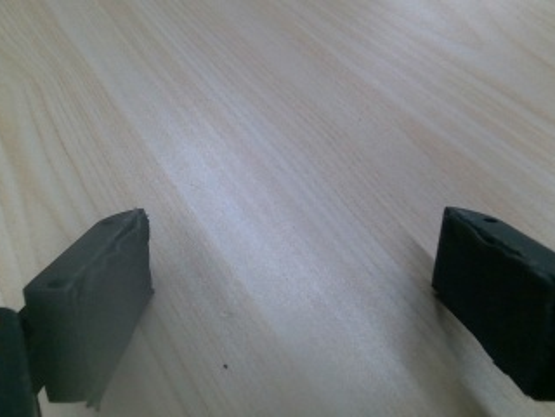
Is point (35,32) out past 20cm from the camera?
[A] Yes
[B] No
B
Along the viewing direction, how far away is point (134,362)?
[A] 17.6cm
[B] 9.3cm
B
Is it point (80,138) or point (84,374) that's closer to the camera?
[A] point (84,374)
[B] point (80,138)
A
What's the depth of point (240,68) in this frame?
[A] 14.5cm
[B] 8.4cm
A
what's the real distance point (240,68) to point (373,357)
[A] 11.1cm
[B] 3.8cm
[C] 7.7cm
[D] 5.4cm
A
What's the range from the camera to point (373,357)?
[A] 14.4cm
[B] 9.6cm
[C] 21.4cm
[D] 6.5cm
B
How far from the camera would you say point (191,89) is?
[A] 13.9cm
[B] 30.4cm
A
